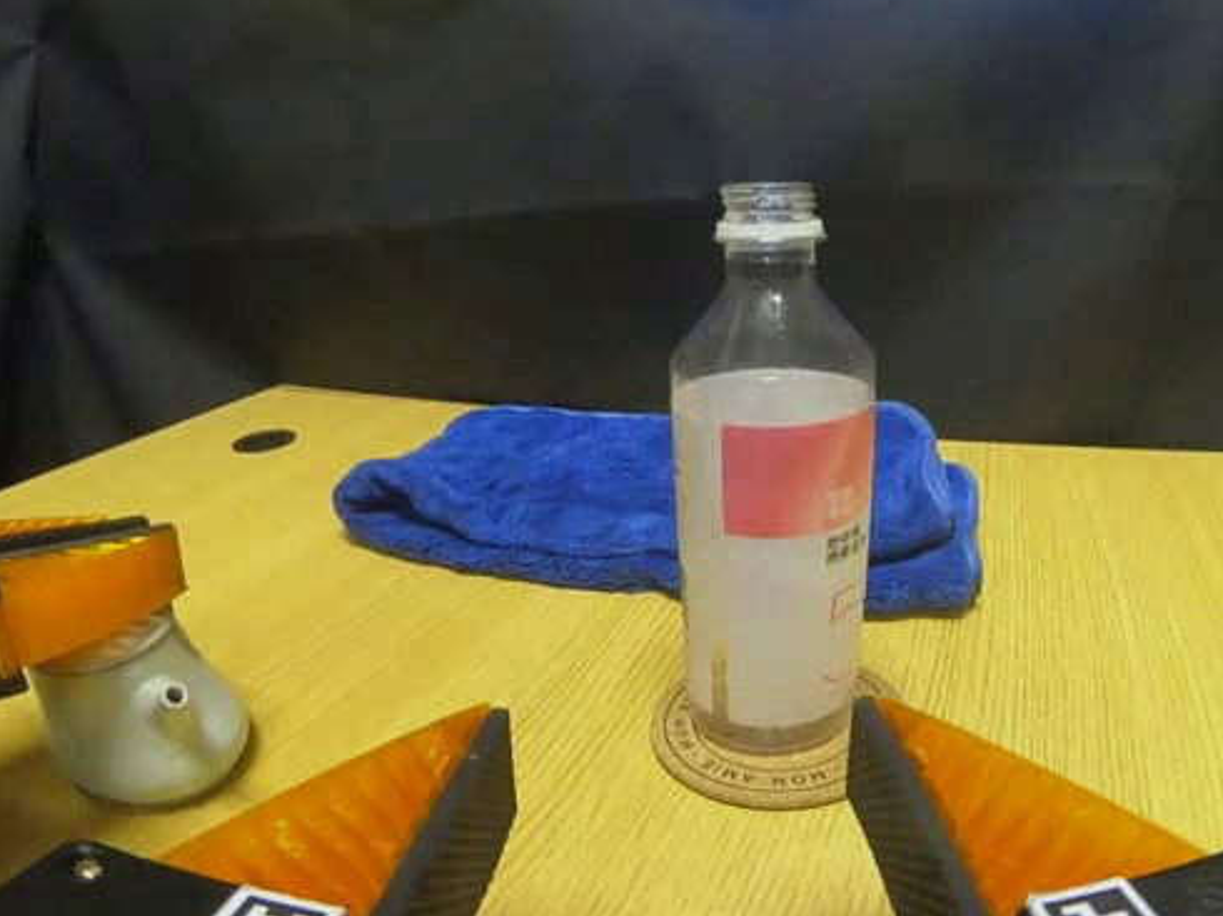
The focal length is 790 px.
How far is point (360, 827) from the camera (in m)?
0.093
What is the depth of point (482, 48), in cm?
54.9
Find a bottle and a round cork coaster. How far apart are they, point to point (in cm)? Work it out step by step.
Bottle: pixel (774, 375), depth: about 19.0 cm
Round cork coaster: pixel (762, 779), depth: about 21.4 cm
Offset across the image: about 14.0 cm
Depth offset = 21.4 - 19.0 = 2.4 cm
Straight-line distance = sqrt(offset across the image^2 + depth offset^2) = sqrt(14.0^2 + 2.4^2) = 14.2 cm
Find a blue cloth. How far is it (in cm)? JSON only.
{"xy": [530, 500], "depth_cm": 38.2}
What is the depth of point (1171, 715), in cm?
21.0
